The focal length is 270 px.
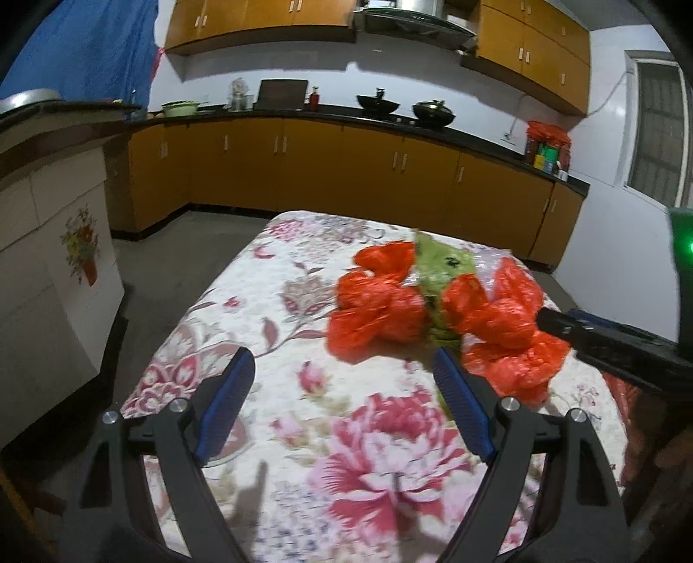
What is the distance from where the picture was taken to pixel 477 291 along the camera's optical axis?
224mm

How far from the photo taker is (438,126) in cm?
157.7

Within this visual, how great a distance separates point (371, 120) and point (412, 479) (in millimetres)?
1693

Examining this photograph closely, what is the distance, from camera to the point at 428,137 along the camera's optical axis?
4.667 ft

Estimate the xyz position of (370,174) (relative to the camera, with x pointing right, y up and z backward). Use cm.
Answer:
(15.9, 68.7, -158.4)

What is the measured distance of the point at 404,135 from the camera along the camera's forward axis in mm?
1426

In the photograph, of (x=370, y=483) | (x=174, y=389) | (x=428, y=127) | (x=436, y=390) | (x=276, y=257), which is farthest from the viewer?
(x=428, y=127)

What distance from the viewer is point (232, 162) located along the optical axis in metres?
1.591

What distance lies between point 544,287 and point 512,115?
4.913ft

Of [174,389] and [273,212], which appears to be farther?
[273,212]

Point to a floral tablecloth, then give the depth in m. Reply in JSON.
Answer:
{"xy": [368, 438], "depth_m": 0.175}

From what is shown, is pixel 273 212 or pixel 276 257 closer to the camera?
pixel 276 257

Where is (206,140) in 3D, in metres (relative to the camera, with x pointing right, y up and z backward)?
(-0.985, 1.011, -1.507)

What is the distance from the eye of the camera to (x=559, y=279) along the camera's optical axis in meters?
1.699

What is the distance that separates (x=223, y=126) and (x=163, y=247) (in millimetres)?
908

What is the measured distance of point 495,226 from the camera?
5.438 ft

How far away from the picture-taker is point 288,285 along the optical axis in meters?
0.327

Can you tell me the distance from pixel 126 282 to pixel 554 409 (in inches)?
61.76
